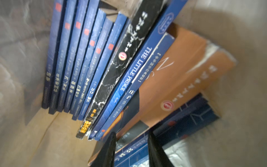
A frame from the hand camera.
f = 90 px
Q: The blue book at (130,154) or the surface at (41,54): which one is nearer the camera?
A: The blue book at (130,154).
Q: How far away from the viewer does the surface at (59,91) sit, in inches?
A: About 5.7 inches.
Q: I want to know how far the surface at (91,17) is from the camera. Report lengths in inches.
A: About 3.6 inches.
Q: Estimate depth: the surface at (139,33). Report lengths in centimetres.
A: About 7.6 centimetres.
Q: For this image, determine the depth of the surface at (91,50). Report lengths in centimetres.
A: About 10.7 centimetres.
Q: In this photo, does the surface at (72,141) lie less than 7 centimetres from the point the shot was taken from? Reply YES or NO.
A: NO.
